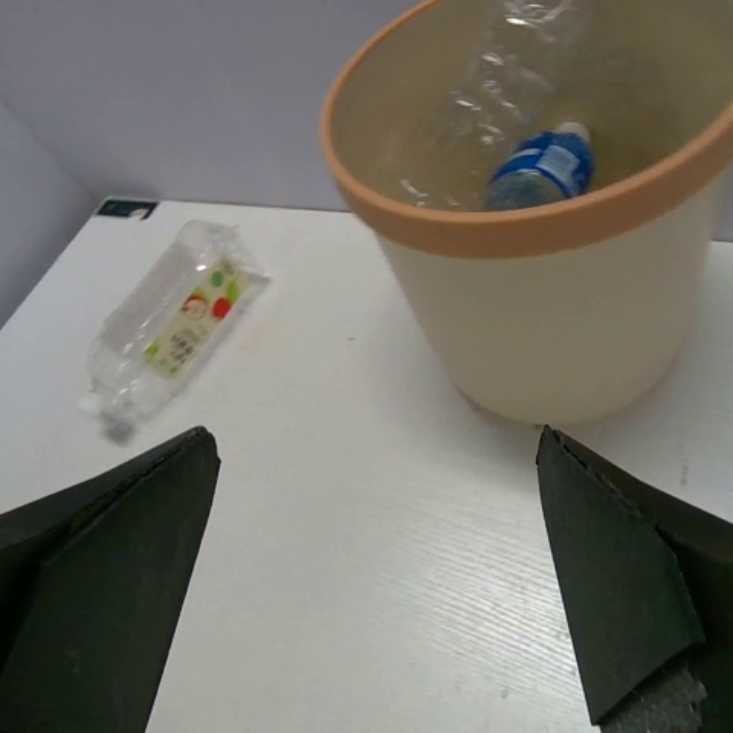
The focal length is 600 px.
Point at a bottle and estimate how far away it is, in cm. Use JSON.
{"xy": [548, 168], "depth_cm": 39.8}
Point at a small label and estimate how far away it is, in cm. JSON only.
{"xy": [203, 312], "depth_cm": 61.1}
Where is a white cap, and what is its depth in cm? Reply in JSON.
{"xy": [570, 129], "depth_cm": 43.6}
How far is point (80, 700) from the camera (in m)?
0.09
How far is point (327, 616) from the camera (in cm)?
45.0
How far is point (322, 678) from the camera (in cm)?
42.6
